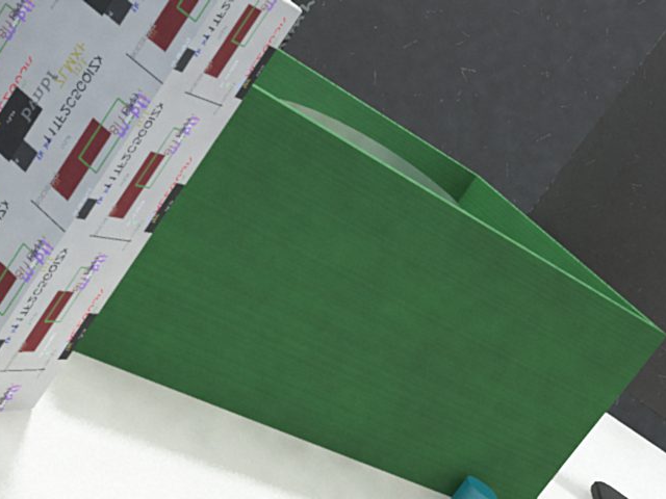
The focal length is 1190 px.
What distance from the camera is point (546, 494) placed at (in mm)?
961

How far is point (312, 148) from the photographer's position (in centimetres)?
62.8

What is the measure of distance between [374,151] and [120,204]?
0.904 ft

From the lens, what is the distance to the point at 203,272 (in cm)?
63.7

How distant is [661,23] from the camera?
1.336 metres

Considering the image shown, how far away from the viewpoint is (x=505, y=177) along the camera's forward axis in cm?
137.5

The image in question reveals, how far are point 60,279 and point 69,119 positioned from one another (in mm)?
67

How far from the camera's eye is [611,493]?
1.055m

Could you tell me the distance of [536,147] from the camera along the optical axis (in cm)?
136.7

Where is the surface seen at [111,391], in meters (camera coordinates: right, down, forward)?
(-0.114, 0.074, 0.614)

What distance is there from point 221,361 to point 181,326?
3.6 centimetres

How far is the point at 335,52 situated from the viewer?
1.341 m

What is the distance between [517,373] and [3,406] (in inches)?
14.41

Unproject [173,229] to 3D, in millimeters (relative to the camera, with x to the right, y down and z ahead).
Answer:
(-83, -11, 617)

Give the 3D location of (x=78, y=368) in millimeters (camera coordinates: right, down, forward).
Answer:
(-131, 62, 613)

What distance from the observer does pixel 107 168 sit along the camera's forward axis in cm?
46.5
